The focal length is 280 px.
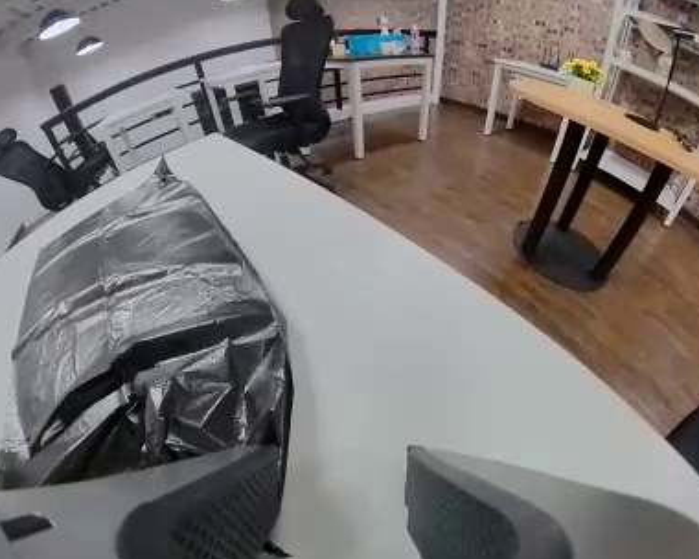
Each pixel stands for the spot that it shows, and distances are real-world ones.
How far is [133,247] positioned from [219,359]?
0.172 metres

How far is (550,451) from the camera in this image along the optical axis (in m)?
0.091

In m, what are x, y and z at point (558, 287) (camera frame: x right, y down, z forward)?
(0.991, 0.019, 1.140)

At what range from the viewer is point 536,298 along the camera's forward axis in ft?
3.642

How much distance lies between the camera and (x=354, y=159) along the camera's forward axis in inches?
85.73

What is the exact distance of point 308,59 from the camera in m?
1.309

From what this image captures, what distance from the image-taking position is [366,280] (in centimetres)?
17.2

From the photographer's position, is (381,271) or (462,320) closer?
(462,320)

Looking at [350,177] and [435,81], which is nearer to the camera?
[350,177]

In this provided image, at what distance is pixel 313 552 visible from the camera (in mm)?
76

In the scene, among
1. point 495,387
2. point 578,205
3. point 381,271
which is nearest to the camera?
point 495,387

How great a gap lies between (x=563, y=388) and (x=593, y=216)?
7.225 ft

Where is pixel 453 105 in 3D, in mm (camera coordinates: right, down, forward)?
(1379, -2361, 3347)

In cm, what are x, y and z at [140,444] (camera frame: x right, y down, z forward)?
(-10.5, 8.0, 10.4)

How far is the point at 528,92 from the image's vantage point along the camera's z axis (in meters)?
0.802

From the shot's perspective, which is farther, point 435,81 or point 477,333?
point 435,81

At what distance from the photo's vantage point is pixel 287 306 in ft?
0.532

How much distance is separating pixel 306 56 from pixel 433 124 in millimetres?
1879

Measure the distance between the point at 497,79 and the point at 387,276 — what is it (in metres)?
3.022

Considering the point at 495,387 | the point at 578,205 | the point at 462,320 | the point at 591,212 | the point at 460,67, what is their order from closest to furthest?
1. the point at 495,387
2. the point at 462,320
3. the point at 578,205
4. the point at 591,212
5. the point at 460,67

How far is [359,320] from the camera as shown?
15.1cm

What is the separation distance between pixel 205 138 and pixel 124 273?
36.1 centimetres

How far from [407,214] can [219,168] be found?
4.520 ft
